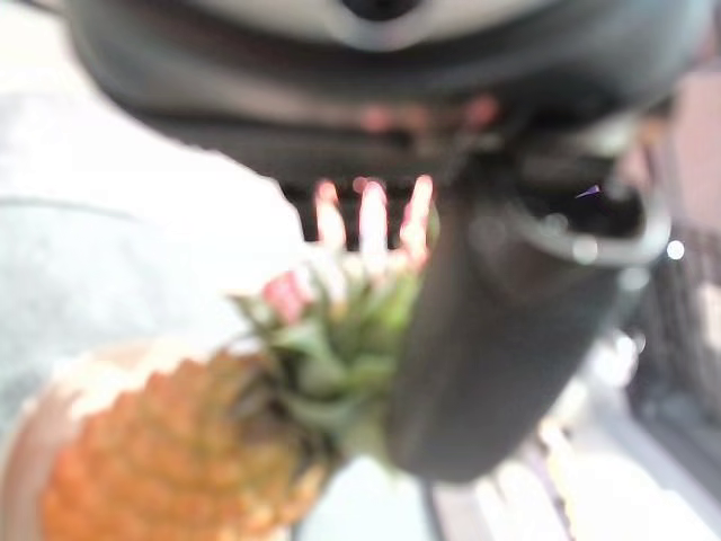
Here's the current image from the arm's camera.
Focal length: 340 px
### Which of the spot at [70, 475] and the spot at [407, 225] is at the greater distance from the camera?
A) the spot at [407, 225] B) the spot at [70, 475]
B

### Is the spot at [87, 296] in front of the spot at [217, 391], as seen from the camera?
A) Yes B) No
B

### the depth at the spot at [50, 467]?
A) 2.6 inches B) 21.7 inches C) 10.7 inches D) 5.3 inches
D

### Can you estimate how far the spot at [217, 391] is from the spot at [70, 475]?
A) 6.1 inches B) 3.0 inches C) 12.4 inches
B

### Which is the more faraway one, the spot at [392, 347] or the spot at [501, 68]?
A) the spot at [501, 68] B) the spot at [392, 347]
B

